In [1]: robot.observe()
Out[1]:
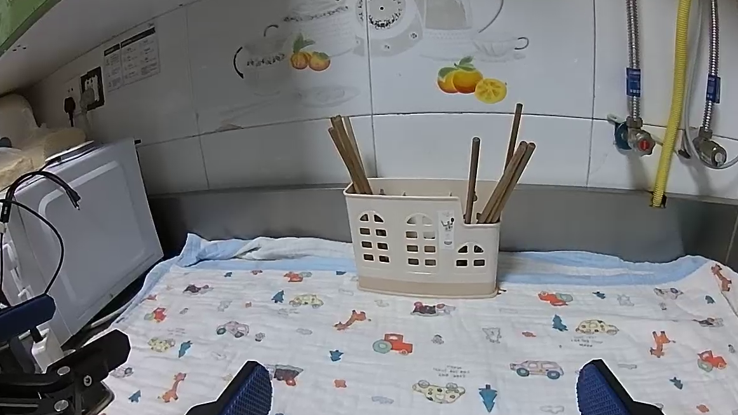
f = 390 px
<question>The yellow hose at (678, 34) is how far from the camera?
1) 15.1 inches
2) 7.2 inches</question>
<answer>1</answer>
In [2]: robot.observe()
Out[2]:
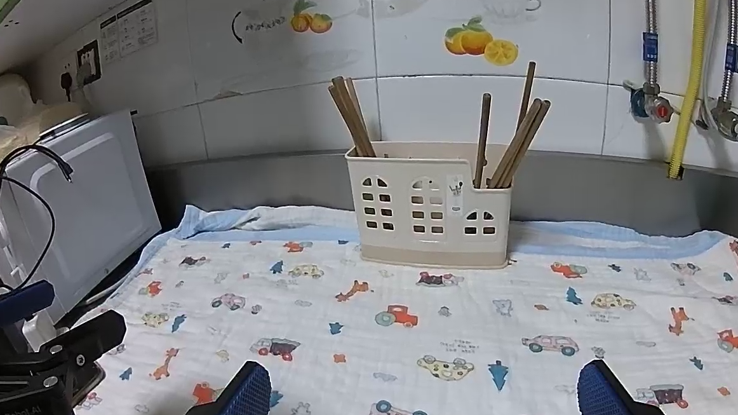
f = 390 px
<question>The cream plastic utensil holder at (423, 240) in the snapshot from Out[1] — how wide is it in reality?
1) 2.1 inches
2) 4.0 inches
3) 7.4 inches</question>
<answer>3</answer>
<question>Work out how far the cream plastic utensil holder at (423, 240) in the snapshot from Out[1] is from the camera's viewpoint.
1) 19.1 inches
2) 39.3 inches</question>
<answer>1</answer>
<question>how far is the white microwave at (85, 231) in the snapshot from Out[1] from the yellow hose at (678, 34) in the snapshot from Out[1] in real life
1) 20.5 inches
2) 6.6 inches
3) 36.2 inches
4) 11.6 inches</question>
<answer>3</answer>
